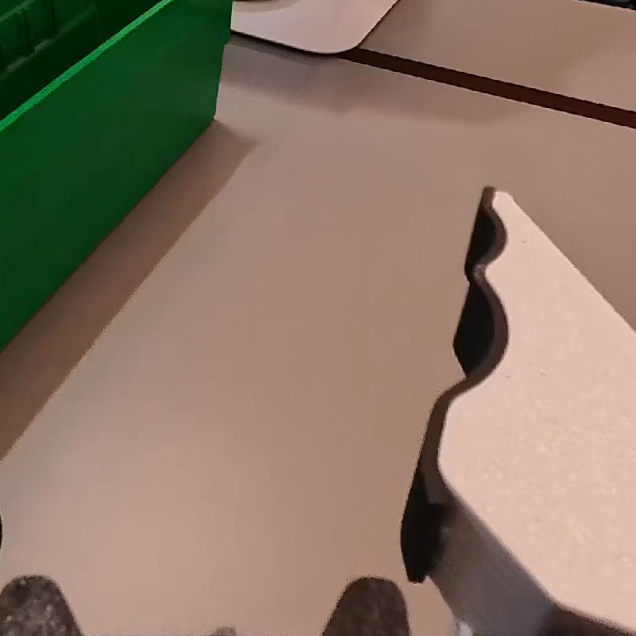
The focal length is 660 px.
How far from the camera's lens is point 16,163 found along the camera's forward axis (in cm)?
21.2

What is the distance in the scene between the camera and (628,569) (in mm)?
72

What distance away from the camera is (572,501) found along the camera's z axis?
7.7 cm

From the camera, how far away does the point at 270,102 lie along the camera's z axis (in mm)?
405

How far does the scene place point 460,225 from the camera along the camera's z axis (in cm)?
35.1
